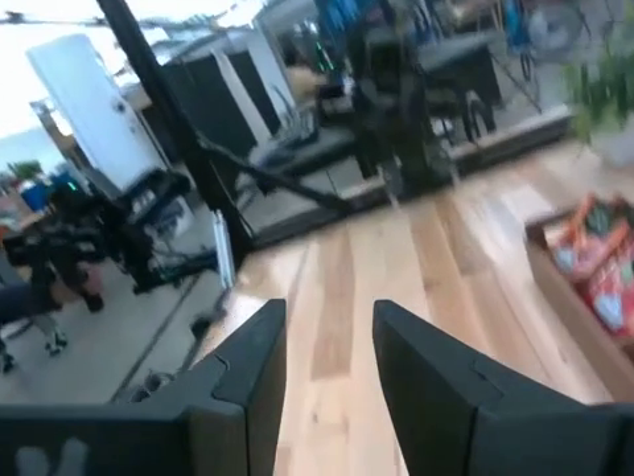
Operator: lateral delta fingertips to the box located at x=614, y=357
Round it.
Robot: right 19 centimetres
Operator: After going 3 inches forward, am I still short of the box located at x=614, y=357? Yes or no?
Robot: yes
